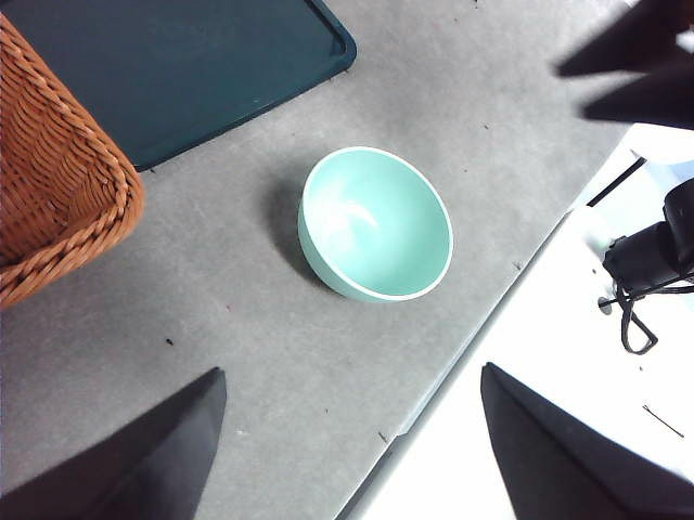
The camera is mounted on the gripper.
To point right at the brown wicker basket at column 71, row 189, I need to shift 16.5 cm left and 1.0 cm up.
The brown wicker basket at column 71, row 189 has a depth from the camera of 28.5 cm.
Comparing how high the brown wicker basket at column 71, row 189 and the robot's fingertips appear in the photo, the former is higher.
